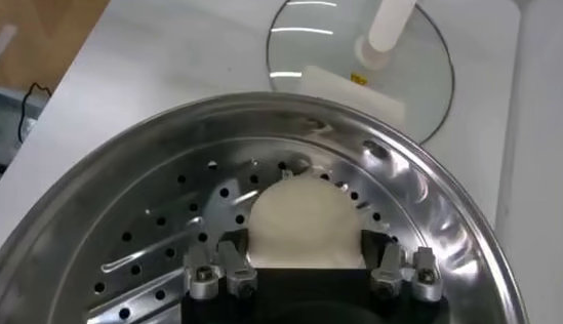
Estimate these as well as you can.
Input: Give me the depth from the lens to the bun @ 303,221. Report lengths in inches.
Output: About 8.9 in
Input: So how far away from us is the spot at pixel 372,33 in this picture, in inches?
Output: About 16.3 in
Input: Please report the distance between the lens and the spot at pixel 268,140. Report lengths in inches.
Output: About 10.4 in
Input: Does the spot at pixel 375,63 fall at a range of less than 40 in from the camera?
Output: Yes
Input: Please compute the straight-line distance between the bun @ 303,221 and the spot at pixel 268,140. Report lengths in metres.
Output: About 0.072 m
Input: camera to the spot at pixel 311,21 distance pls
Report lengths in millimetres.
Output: About 487 mm
